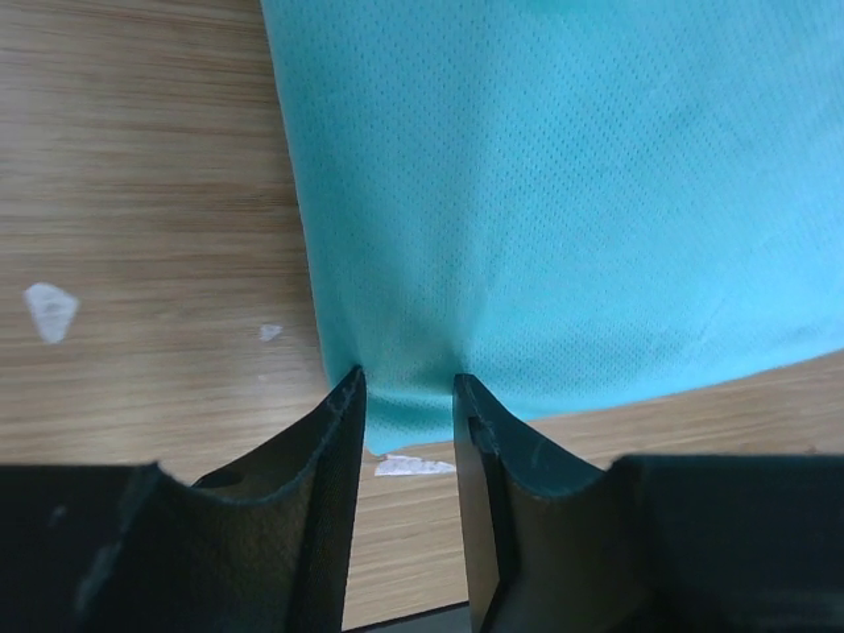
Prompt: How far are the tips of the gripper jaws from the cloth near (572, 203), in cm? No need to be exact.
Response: 7

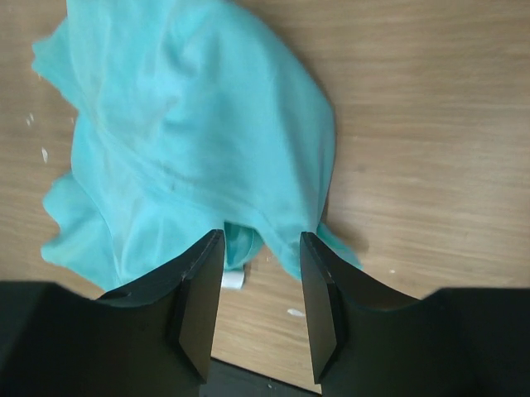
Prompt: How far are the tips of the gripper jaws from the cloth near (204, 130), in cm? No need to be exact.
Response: 12

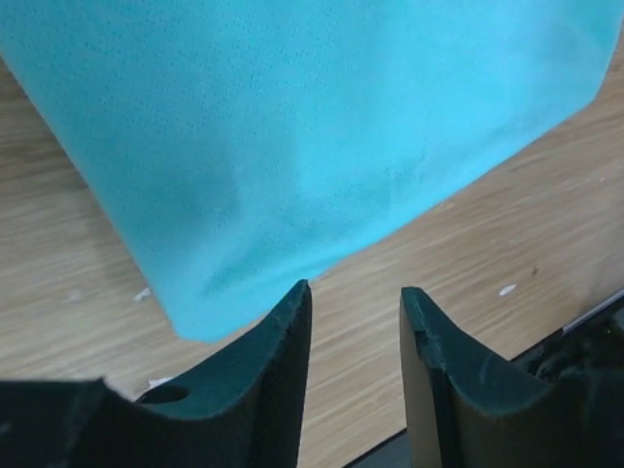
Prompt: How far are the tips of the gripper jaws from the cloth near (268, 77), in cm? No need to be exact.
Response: 7

